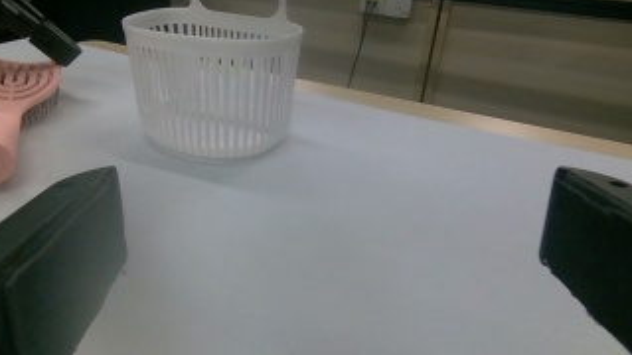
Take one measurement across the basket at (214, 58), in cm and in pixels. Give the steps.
Real span ≈ 12.7 cm
Edges: (133, 74), (298, 44)
Span in the image = √((298 - 133)² + (74 - 44)²) = 168 px
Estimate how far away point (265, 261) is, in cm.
23.5
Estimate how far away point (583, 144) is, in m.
0.438
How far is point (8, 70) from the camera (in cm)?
39.0
